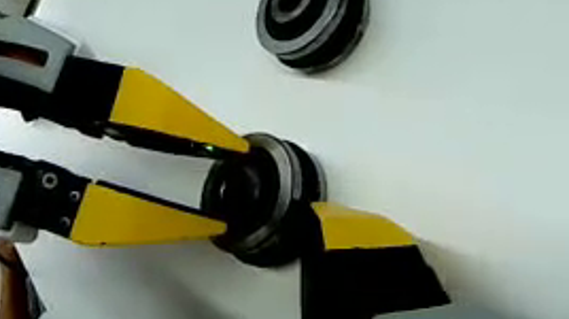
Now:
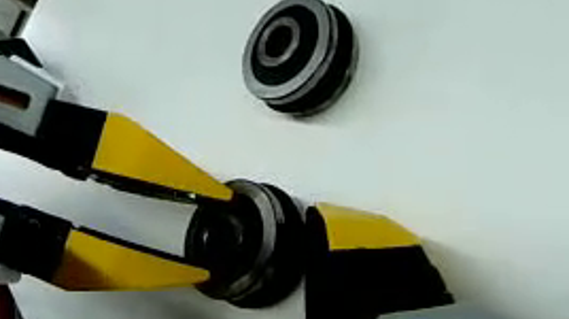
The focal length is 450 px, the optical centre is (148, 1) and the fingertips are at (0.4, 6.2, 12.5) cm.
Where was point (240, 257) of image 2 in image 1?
[256, 210]
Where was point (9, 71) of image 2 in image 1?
[26, 30]
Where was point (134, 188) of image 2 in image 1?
[151, 142]
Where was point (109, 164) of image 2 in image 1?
[127, 117]
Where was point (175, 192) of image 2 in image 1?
[192, 144]
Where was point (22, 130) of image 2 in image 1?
[39, 87]
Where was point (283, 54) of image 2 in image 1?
[295, 10]
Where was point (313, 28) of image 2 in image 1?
out of view
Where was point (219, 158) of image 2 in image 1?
[235, 111]
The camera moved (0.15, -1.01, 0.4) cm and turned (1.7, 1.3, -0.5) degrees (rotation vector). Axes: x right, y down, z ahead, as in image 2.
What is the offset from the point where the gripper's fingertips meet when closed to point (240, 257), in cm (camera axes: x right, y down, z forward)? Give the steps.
Match in image 1: (256, 210)
Lens distortion: too large to triangulate
Depth by eye ≈ 11.7 cm
Right of the camera ≈ 2.7 cm
Down from the camera ≈ 7.6 cm
From the fingertips = (right, down, depth) - fingertips = (2.7, 7.6, 11.7) - (0.4, 6.2, 12.5) = (2.3, 1.4, -0.8) cm
Between the fingers? maybe
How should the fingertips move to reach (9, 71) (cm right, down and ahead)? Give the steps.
Match in image 1: (26, 30)
Lens distortion: too large to triangulate
Depth by eye ≈ 15.5 cm
Right of the camera ≈ -5.0 cm
Down from the camera ≈ 2.5 cm
From the fingertips = (right, down, depth) - fingertips = (-5.0, 2.5, 15.5) - (0.4, 6.2, 12.5) = (-5.4, -3.7, 3.0) cm
Between the fingers? no
